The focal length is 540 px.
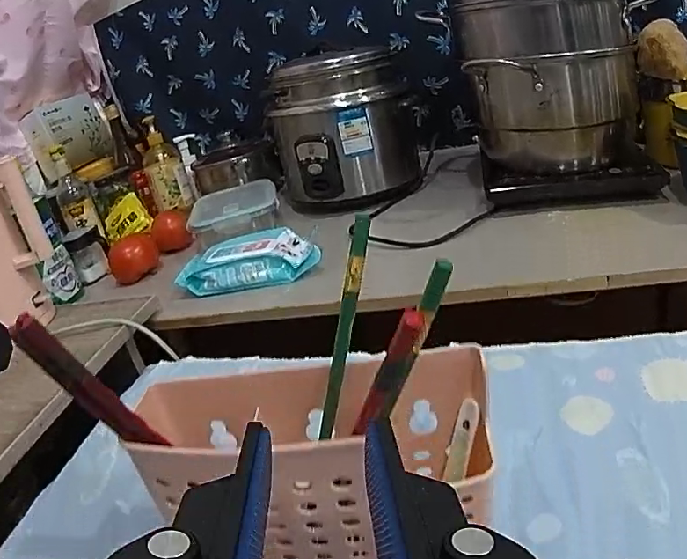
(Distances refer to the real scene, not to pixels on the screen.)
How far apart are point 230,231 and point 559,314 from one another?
1.620 feet

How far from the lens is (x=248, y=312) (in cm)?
67.0

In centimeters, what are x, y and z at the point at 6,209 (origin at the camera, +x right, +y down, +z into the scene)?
(-46.3, -10.3, 64.7)

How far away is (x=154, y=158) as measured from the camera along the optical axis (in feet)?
3.49

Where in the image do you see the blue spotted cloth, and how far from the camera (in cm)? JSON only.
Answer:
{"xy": [665, 489], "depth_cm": 31.4}

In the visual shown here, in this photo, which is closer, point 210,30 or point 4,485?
point 4,485

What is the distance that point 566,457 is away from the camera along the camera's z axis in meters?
0.37

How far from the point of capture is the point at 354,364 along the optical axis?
290mm

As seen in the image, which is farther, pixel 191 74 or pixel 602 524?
pixel 191 74

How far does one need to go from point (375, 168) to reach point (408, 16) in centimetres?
37.7

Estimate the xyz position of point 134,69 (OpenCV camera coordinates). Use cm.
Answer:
(-50.1, -51.6, 118.7)

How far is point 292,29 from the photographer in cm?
107.1

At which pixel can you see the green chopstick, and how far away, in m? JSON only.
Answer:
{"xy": [345, 326], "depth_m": 0.279}

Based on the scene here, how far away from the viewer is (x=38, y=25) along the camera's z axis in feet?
3.10

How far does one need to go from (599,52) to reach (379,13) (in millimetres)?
518

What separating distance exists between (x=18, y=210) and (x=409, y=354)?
0.64 m

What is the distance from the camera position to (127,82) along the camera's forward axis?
1.21 m

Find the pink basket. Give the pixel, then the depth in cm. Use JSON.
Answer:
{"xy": [314, 489], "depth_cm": 24.4}

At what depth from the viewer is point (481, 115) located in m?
0.78

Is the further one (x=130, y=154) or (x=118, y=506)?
(x=130, y=154)
